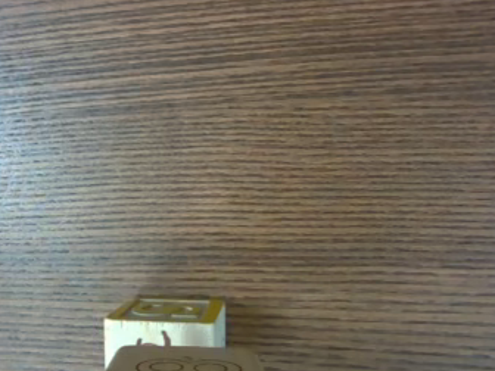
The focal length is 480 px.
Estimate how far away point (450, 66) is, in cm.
13.4
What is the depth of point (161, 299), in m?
0.150
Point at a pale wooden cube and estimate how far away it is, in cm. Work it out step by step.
Location: (159, 321)
Edges: (104, 334), (224, 314)
Apparent size = √((224 − 104)² + (334 − 314)²) = 122 px
Physical size ≈ 3.2 cm
Depth = focal length × physical size / apparent size = 480 × 3.2 / 122 = 12.6 cm
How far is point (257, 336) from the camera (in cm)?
15.0
